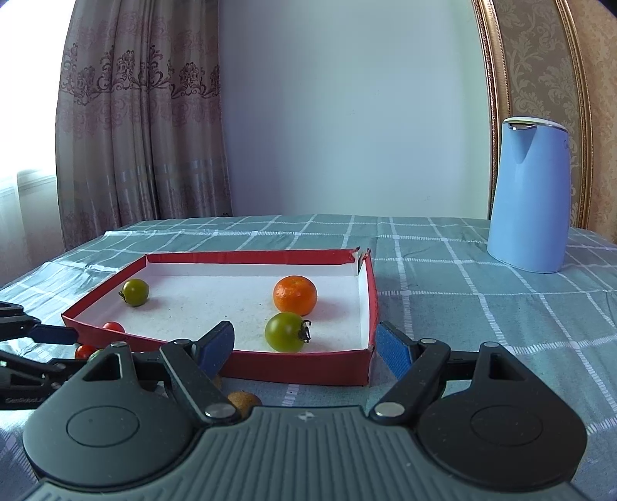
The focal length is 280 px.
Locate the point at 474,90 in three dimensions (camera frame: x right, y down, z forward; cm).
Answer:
(60.3, -59.1, 77.0)

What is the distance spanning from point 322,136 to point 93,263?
3.206ft

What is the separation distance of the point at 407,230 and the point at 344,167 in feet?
2.186

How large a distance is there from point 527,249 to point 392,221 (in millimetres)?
317

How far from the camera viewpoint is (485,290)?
0.302 m

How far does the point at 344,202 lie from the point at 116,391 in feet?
3.868

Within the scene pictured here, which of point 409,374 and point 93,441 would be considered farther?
point 409,374

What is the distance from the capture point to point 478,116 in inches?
31.50

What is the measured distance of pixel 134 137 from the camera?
35.22 inches

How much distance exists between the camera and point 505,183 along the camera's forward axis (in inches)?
14.31

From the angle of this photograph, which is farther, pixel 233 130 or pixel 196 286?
pixel 233 130

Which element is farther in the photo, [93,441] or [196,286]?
[196,286]

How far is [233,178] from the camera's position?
1.415m

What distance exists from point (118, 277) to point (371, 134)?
1003 millimetres

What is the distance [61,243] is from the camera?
28.84 inches

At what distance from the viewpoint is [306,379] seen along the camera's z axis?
0.193 m

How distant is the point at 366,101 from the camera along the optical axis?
0.992 m

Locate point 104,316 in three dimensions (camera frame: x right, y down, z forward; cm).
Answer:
(-24.5, 7.3, 28.5)

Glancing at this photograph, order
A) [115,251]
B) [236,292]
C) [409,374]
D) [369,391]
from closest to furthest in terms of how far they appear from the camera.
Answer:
[409,374], [369,391], [236,292], [115,251]

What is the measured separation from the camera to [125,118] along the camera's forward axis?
829 millimetres

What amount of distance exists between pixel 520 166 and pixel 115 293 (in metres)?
0.591

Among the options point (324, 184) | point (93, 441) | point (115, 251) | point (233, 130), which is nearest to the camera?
point (93, 441)

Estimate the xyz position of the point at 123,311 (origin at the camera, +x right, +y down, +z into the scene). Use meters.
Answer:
(-0.221, 0.067, 0.298)
